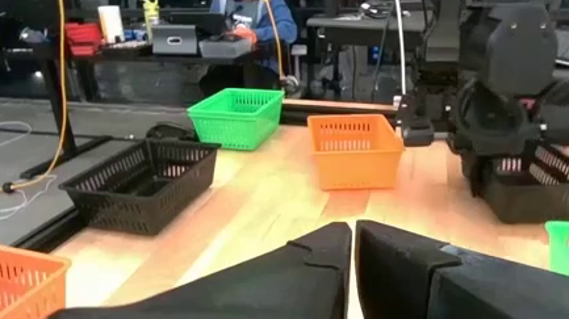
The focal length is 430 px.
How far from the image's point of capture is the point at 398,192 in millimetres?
521

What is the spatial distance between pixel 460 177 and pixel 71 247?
18.32 inches

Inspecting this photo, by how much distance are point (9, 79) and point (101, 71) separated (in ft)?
2.626

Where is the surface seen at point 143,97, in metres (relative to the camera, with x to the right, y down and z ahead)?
(-1.159, -0.510, 3.626)

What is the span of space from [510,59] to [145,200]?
35.7 centimetres

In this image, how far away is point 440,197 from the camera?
507mm

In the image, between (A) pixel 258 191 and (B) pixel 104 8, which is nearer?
(A) pixel 258 191

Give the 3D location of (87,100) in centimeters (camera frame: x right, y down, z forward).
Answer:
(-167.6, -50.3, 375.5)

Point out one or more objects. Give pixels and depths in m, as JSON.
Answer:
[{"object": "table", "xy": [270, 213], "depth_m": 0.483}]

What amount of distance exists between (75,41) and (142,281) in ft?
7.164

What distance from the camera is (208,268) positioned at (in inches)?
15.41

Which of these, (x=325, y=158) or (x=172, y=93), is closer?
(x=325, y=158)

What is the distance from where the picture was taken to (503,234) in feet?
1.400

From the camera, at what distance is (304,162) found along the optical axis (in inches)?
24.42

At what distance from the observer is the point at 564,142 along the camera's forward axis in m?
0.442

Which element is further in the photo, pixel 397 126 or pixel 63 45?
pixel 63 45

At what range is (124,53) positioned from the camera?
6.997 ft

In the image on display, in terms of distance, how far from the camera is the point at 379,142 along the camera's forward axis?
0.626 metres
